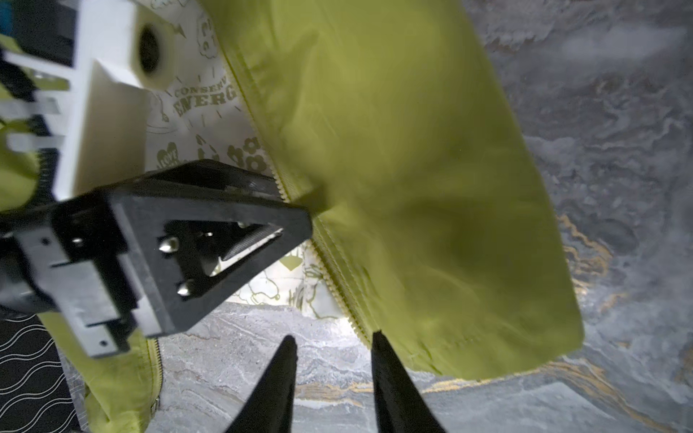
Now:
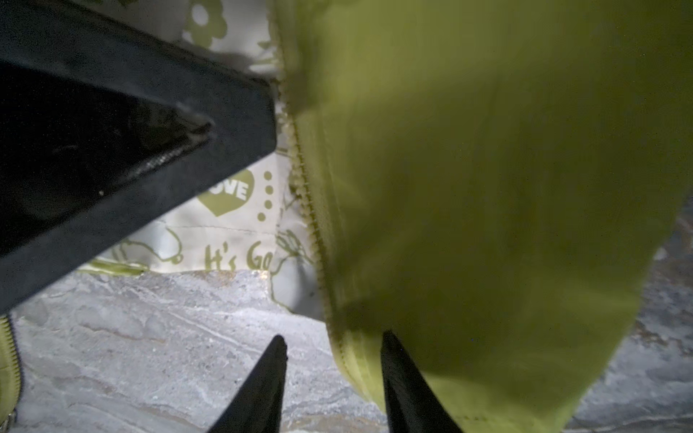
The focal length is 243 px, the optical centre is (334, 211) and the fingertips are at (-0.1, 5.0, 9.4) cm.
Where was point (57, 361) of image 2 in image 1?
[174, 360]
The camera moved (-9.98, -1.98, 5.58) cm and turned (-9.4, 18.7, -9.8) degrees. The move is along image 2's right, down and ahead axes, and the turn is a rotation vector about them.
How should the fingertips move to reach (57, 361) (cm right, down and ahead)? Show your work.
In image 1: (174, 360)
Lens distortion: small, but non-square pixels can throw off triangulation
Estimated depth ≈ 17.5 cm
Right of the camera ≈ -20.1 cm
Down from the camera ≈ 10.2 cm
Offset = (right, down, depth) − fingertips = (-20.1, 10.2, 17.5) − (-0.1, 5.0, 9.4) = (-20.0, 5.2, 8.1) cm
Would closing now pinch that exact spot? no
